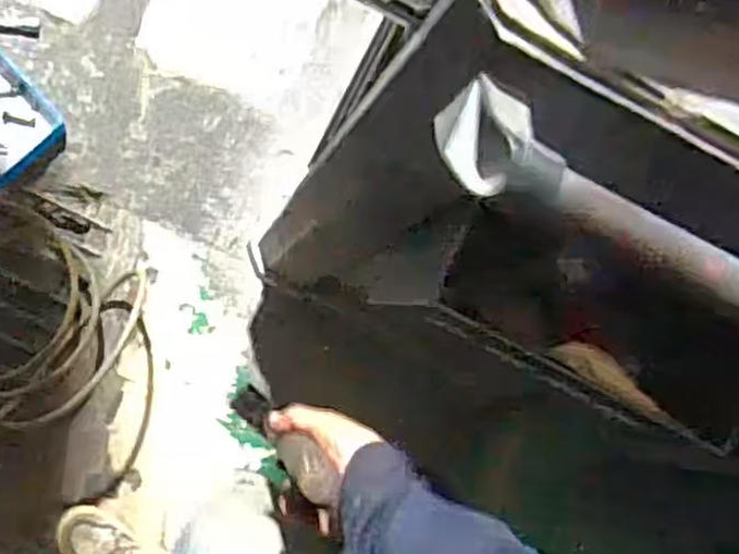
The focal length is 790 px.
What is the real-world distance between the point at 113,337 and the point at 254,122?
1.646 ft

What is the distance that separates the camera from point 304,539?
2.303 feet

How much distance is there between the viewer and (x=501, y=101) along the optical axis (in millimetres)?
459

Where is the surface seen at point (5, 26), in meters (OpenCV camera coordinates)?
(-0.698, -0.482, 1.428)

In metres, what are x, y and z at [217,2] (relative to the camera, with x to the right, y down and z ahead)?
(-0.304, -0.531, 1.531)

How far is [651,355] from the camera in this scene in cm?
75.2

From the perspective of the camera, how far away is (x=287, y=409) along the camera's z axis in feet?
2.401

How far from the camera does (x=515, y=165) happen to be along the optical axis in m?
0.421

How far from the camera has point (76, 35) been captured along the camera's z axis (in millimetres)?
1459

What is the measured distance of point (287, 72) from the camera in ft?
5.110

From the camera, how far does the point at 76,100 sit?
1.442 metres

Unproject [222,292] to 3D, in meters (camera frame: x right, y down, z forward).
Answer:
(-0.285, 0.030, 1.472)

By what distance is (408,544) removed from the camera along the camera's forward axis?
513 mm
